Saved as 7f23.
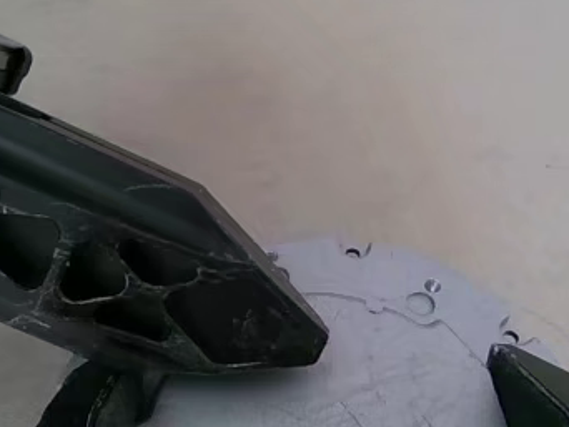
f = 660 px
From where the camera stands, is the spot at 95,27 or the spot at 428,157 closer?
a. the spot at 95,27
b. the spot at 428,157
b. the spot at 428,157
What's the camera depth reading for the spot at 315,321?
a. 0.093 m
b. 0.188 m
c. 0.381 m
a. 0.093 m
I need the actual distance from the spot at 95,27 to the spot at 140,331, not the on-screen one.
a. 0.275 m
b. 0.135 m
b. 0.135 m
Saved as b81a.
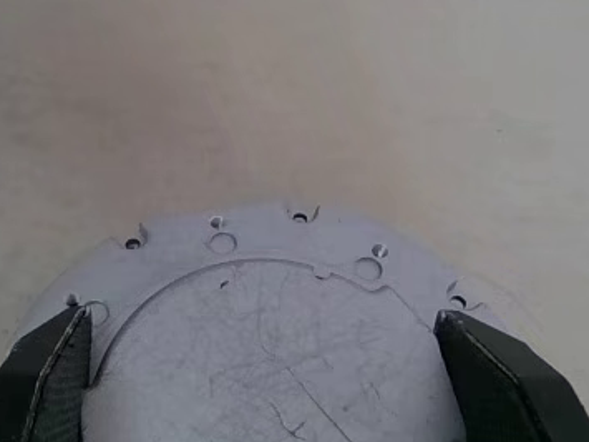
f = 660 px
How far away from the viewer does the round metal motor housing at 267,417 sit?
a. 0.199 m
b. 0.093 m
b. 0.093 m
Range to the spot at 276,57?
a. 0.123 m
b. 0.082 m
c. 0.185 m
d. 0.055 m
c. 0.185 m
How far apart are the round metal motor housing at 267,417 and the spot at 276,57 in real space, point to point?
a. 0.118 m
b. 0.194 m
a. 0.118 m
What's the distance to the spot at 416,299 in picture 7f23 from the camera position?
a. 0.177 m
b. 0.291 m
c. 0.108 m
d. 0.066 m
c. 0.108 m
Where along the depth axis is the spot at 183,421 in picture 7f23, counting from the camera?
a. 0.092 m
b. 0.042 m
a. 0.092 m
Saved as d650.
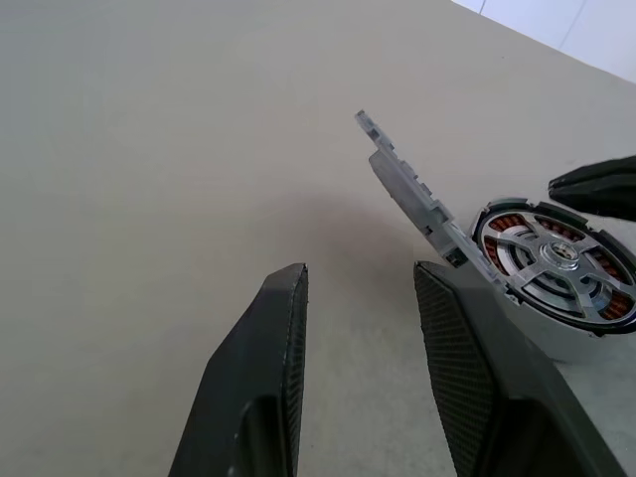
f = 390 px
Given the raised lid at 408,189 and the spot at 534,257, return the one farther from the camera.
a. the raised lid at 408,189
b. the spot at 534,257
b. the spot at 534,257
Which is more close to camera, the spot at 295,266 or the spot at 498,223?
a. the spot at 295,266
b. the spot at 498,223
a. the spot at 295,266
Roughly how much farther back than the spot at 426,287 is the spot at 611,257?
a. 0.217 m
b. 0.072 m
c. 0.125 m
c. 0.125 m
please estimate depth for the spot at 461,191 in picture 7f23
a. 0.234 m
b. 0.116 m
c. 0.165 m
c. 0.165 m
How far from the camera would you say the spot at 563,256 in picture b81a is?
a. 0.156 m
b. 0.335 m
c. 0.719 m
a. 0.156 m
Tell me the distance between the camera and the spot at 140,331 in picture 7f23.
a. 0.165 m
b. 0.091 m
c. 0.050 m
b. 0.091 m
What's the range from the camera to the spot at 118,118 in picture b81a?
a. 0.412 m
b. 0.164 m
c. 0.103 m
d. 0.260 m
b. 0.164 m
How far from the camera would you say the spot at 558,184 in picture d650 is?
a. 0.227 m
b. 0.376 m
a. 0.227 m
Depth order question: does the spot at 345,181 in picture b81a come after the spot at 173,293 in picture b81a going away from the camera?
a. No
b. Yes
b. Yes
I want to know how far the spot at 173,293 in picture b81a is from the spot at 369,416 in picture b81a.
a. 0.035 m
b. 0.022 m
a. 0.035 m
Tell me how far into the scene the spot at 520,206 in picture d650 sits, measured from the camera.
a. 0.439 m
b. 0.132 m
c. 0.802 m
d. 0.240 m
d. 0.240 m
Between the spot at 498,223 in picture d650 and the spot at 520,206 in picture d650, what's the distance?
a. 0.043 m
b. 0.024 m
b. 0.024 m
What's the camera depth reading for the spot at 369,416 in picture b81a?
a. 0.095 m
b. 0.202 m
a. 0.095 m
